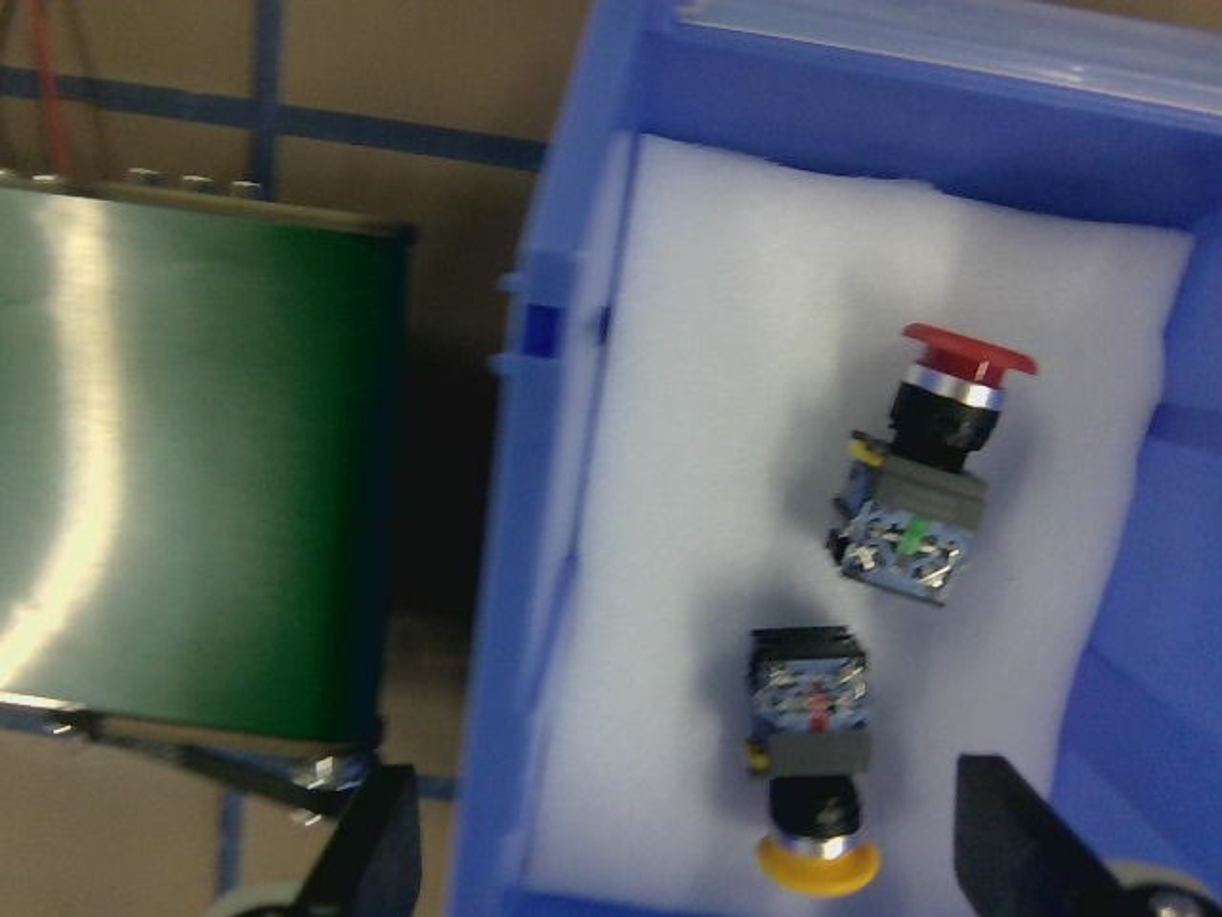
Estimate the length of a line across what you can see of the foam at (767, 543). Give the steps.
Physical span ≈ 18.6 cm
Endpoints: (586, 511), (1096, 601)
Span in pixels = sqrt((1096 - 586)^2 + (601 - 511)^2) = 518 px
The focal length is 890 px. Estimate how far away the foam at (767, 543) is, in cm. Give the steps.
Distance from the camera = focal length * physical span / span in pixels = 890 * 18.6 / 518 = 32.0 cm
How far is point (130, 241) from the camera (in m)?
0.249
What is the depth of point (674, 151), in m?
0.297
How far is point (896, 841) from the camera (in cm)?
33.8
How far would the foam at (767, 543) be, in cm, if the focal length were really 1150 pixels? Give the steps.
Distance from the camera = focal length * physical span / span in pixels = 1150 * 18.6 / 518 = 41.3 cm
